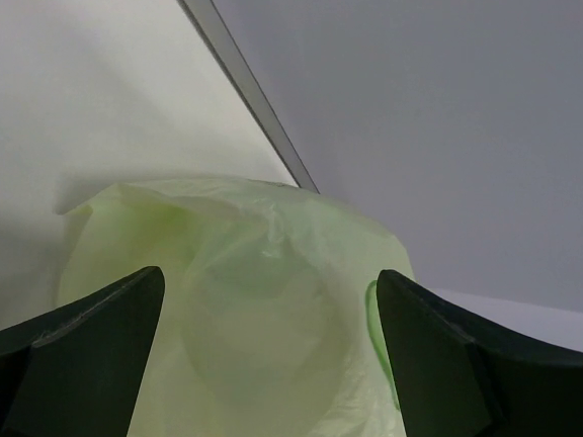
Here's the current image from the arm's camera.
Please give distance of the metal rail at pixel (239, 77) from the spot at pixel (433, 100).
=> My estimate is 14.6 centimeters.
What's the camera's distance to the metal rail at pixel (239, 77)?
=> Its depth is about 28.3 centimeters.
Depth reading at the spot at pixel (557, 219)?
=> 42.8 centimeters or so.
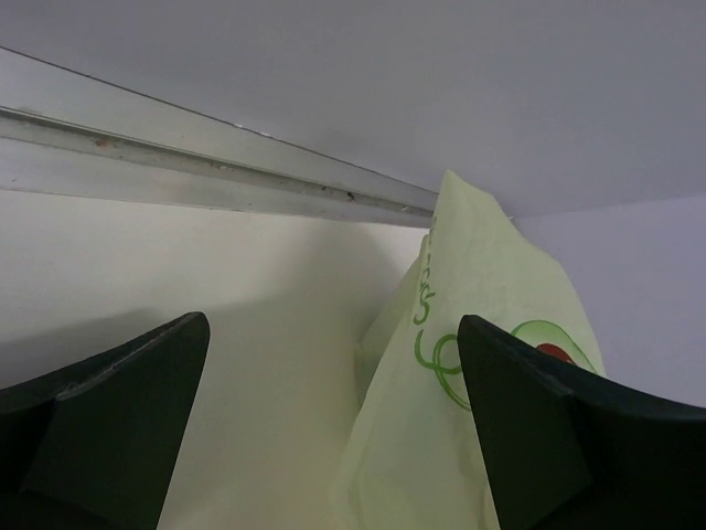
Please give distance of the metal rail at pixel (223, 175) from the spot at pixel (18, 179).
=> My estimate is 8.5 centimeters.
What's the camera's distance to the metal rail at pixel (223, 175)?
=> Its depth is about 19.6 centimeters.
Depth reading at the spot at pixel (47, 162)?
=> 13.0 centimeters or so.
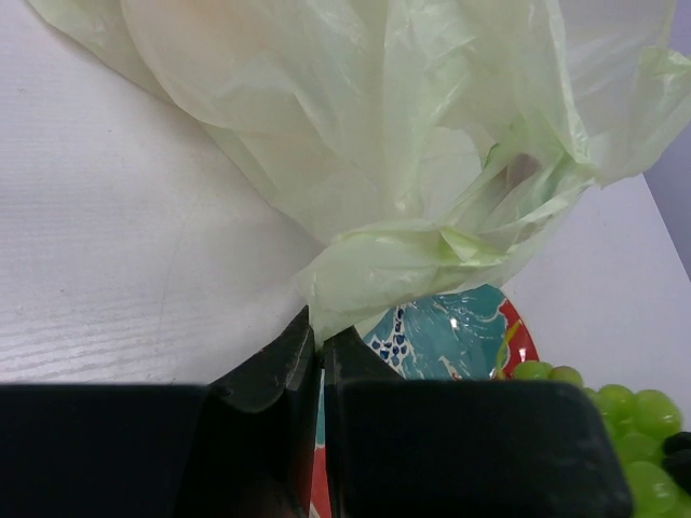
Please give distance of the spot at pixel (23, 188) from the spot at pixel (414, 229).
=> My estimate is 20.4 centimeters.
What's the camera's distance to the spot at pixel (558, 341)?
=> Its depth is about 38.6 centimeters.
Depth reading at the spot at pixel (414, 229)?
=> 11.2 centimeters or so.
